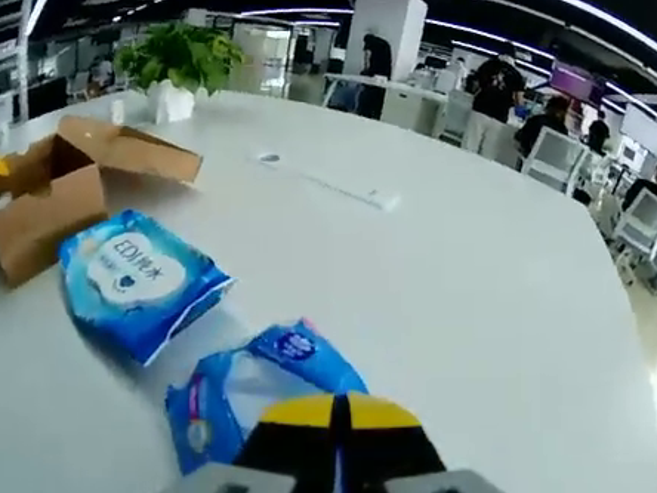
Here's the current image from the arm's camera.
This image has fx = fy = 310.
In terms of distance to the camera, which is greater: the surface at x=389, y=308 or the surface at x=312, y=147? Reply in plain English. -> Looking at the surface at x=389, y=308 and the surface at x=312, y=147, the one further back is the surface at x=312, y=147.
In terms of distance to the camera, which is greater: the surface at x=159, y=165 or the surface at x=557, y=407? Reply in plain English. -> Looking at the surface at x=159, y=165 and the surface at x=557, y=407, the one further back is the surface at x=159, y=165.
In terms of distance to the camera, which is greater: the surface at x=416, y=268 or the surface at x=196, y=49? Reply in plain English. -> Looking at the surface at x=416, y=268 and the surface at x=196, y=49, the one further back is the surface at x=196, y=49.
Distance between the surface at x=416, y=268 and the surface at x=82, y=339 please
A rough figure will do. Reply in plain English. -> The distance from the surface at x=416, y=268 to the surface at x=82, y=339 is 0.34 m.
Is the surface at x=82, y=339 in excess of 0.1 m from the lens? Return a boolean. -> True
